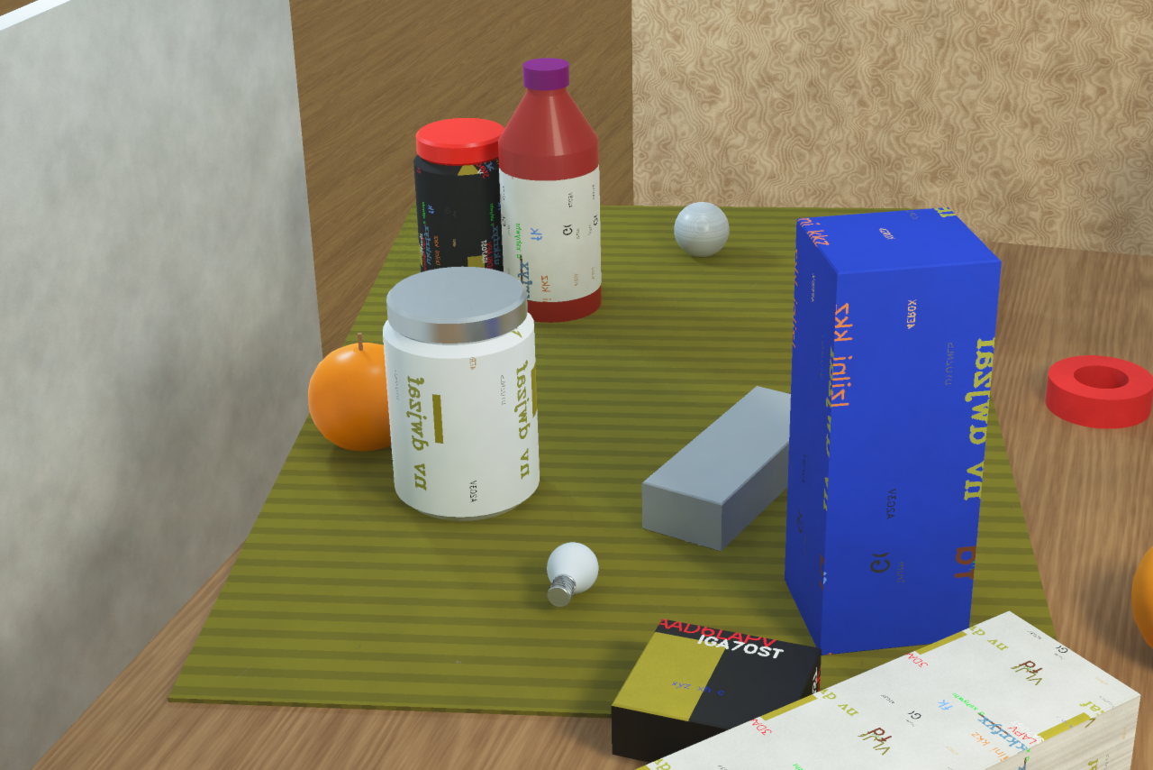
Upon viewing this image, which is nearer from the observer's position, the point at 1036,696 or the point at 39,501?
the point at 1036,696

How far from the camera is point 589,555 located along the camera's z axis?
0.880m

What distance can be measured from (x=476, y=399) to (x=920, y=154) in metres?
0.758

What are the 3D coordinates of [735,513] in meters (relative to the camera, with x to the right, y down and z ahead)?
(0.083, 0.067, 0.927)

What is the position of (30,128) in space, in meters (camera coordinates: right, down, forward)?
(-0.341, -0.160, 1.106)

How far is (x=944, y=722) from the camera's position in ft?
2.207

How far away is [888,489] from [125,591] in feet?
2.221

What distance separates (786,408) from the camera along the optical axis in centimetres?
100.4

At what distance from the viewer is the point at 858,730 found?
66.9 centimetres

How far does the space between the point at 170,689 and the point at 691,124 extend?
0.918 meters

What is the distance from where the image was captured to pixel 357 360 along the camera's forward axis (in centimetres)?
100.5

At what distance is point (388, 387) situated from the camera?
94.5 centimetres

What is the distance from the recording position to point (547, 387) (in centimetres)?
110.2

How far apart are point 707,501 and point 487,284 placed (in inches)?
6.46

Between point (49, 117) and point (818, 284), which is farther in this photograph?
point (49, 117)

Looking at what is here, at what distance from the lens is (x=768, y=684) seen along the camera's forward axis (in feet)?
2.527

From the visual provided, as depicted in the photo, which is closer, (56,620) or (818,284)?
(818,284)

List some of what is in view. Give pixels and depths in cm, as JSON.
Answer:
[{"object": "ball", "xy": [701, 229], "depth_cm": 126.5}, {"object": "block", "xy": [722, 473], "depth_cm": 93.8}]
